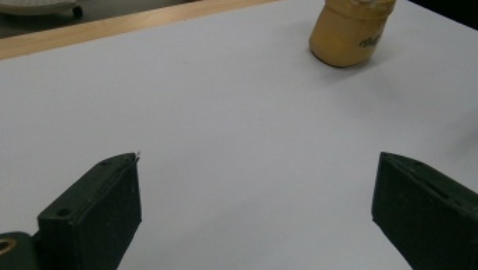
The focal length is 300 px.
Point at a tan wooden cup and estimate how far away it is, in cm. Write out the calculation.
Location: (349, 28)
Endpoints: (322, 10), (380, 34)
Apparent size = sqrt((380 - 322)^2 + (34 - 10)^2) = 63 px
True size ≈ 7.2 cm
Depth = focal length * true size / apparent size = 300 * 7.2 / 63 = 34.3 cm
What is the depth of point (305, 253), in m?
0.20
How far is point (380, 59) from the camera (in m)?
0.39
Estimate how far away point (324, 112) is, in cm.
30.7
